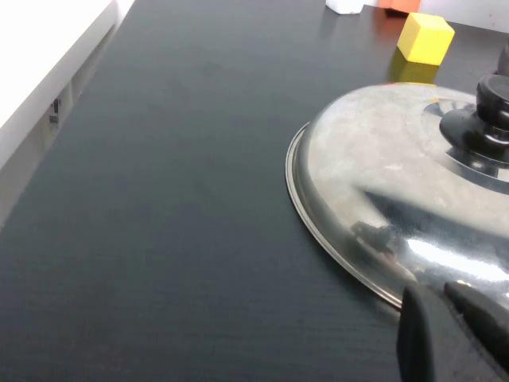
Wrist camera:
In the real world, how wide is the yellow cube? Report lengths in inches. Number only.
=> 1.9
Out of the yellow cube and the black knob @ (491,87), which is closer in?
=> black knob
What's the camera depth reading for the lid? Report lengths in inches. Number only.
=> 10.0
